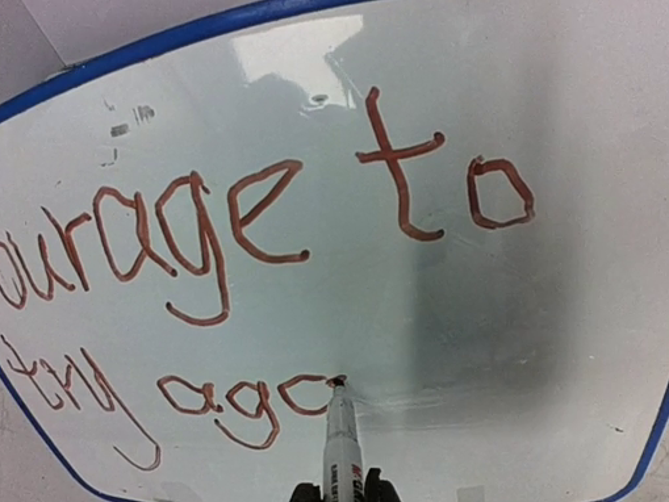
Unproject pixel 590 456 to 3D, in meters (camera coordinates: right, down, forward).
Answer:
(0.101, 0.080, 0.146)

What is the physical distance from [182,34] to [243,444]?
0.483 ft

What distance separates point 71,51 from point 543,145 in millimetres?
840

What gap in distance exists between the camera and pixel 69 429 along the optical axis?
18.8 cm

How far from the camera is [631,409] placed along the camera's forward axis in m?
0.13

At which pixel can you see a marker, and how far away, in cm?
[343, 464], 10.0 cm

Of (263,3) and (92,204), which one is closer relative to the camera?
(263,3)

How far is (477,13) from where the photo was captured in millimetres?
88

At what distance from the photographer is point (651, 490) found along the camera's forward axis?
0.17 meters

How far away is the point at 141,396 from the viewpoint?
0.538ft

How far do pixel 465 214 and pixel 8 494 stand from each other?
37.3 centimetres

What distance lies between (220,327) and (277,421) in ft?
0.14

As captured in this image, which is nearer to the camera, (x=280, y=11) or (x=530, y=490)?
(x=280, y=11)

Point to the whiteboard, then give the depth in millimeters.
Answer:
(561, 327), 122 millimeters

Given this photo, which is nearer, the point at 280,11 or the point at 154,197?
the point at 280,11

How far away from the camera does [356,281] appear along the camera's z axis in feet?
0.41

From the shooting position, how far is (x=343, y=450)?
106 mm

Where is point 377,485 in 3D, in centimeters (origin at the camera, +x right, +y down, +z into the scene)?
(0.9, 4.8, 8.4)

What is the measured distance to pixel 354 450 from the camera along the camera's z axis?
4.23 inches
